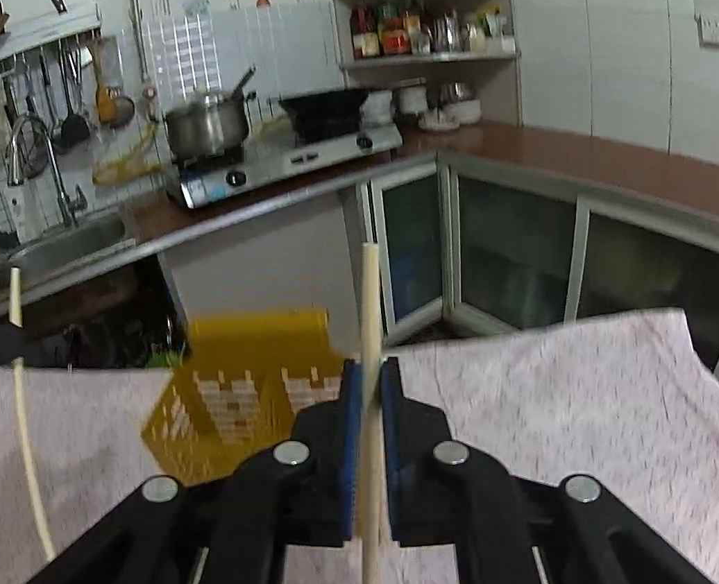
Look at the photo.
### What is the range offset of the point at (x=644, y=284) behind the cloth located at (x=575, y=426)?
0.577 m

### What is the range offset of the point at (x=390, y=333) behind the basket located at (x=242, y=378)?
1.198 m

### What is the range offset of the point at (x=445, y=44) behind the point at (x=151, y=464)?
1.065 m

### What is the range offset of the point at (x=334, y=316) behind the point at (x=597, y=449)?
1.098 m

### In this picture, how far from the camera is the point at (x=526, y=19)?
1.357 m

